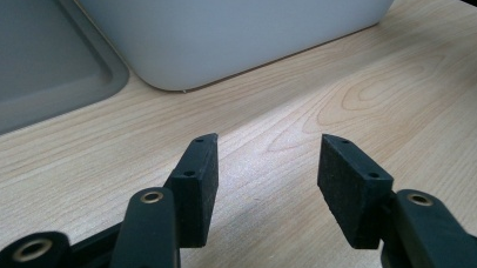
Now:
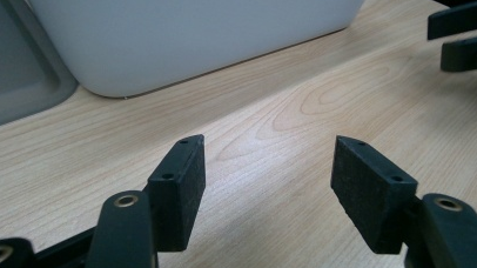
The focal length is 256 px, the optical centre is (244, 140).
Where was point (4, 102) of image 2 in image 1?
[65, 92]
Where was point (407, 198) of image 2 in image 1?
on the gripper
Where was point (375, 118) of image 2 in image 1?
[415, 115]
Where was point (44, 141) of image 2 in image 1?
[104, 129]
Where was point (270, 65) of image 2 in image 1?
[308, 62]
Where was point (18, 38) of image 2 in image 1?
[70, 33]
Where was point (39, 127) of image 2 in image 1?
[98, 116]
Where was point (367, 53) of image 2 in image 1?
[400, 52]
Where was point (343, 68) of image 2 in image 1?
[378, 66]
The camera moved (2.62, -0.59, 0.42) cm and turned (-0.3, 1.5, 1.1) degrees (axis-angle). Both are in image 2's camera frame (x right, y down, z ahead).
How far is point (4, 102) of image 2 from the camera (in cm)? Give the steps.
Match in image 1: (65, 92)
Lens distortion: small
Corrected for the turn = (65, 92) rotated by (0.3, -1.5, -1.1) degrees = (54, 93)
Shift in x = 54 - 4 = 50 px
Pixels from centre = 54 - 244 = -190 px
Depth = (focal length * move right - pixels from centre * move ahead) / shift = (256 * 2.62 - (-190) * 0.42) / 50 = (670.72 - (-79.8)) / 50 = 750.52 / 50 = 15.0 cm
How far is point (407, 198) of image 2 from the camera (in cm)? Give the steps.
Match in image 1: it moves with the camera, so can't triangulate
Depth ≈ 6.4 cm
